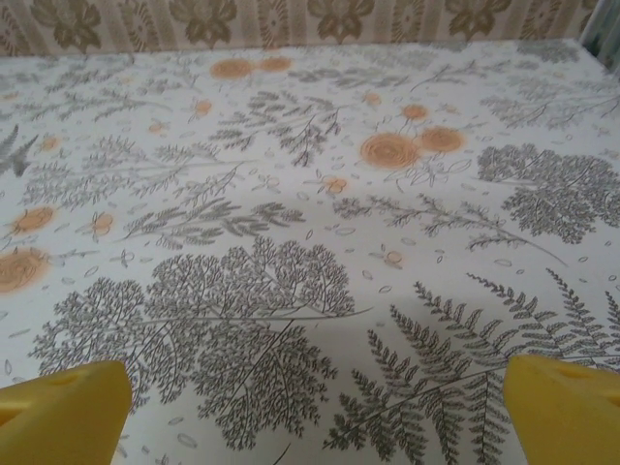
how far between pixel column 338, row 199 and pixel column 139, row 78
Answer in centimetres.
about 23.7cm

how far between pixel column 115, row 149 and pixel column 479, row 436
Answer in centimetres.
about 28.6cm

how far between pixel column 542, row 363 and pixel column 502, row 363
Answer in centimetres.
about 9.7cm

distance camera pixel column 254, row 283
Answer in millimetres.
about 200mm

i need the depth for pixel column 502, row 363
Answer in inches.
about 6.7in

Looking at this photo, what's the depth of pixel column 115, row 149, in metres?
about 0.277m

